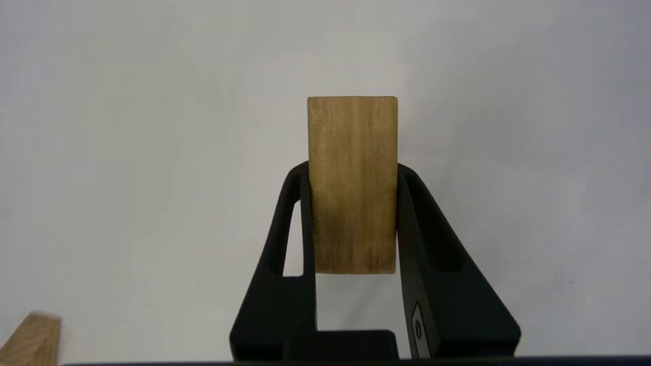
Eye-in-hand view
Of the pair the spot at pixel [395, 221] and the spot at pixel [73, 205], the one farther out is the spot at pixel [73, 205].
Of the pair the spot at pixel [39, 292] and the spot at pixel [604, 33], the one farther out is the spot at pixel [39, 292].
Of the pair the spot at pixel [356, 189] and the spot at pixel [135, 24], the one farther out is the spot at pixel [135, 24].
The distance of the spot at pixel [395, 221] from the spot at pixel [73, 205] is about 9.1 inches.
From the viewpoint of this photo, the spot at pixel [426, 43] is 7.6 inches away.
